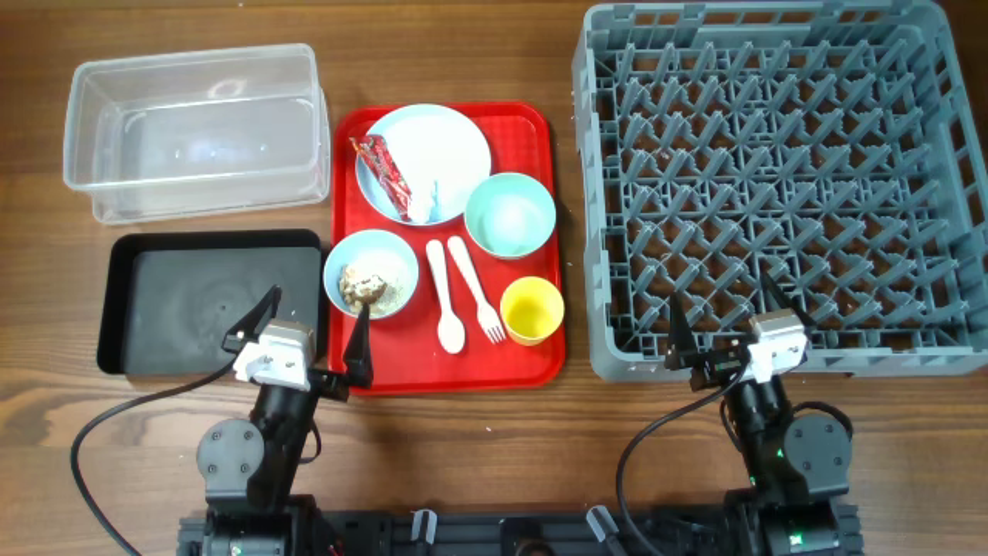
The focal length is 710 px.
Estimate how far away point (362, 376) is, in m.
0.702
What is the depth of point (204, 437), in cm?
59.2
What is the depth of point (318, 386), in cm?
68.1
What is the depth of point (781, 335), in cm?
72.6
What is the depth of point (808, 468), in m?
0.582
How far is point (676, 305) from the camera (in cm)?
72.3
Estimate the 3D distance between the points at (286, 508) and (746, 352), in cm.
45.7
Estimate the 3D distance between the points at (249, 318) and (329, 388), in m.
0.115
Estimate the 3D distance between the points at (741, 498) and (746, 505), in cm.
4.9
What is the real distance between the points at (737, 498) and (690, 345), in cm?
16.3
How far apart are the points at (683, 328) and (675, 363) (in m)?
0.036
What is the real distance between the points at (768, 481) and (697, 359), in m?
0.128
